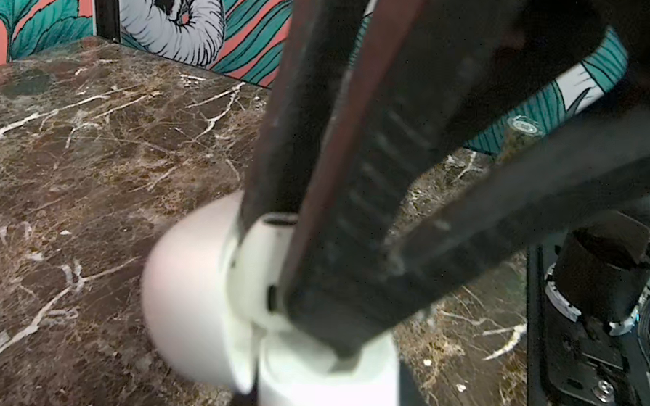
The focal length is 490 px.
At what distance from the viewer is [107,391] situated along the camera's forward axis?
332mm

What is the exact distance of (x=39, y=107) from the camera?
587 millimetres

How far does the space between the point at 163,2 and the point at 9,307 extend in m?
0.596

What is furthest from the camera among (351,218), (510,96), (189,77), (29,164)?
(189,77)

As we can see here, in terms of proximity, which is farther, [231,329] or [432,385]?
[432,385]

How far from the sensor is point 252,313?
3.08 inches

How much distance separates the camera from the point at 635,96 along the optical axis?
0.068m

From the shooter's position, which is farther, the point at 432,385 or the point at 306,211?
the point at 432,385

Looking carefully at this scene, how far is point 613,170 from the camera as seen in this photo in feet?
0.212

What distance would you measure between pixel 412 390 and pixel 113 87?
0.664 m

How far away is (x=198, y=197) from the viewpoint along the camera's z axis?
19.43 inches

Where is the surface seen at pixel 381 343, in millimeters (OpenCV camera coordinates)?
(9, 19, 80)

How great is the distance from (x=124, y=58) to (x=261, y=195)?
0.747m

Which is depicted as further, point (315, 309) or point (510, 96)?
point (510, 96)

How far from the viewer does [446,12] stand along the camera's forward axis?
0.047m

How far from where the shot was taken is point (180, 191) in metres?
0.496

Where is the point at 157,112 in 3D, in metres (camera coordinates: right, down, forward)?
(-0.215, -0.111, 0.616)

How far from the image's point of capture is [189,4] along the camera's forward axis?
793mm

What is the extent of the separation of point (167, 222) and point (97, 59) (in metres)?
0.396

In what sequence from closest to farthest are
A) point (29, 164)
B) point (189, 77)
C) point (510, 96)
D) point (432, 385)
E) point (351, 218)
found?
point (351, 218), point (510, 96), point (432, 385), point (29, 164), point (189, 77)

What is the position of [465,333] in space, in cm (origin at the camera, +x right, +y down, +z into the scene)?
(11.0, 9.2, 40.6)

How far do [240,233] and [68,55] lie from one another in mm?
769
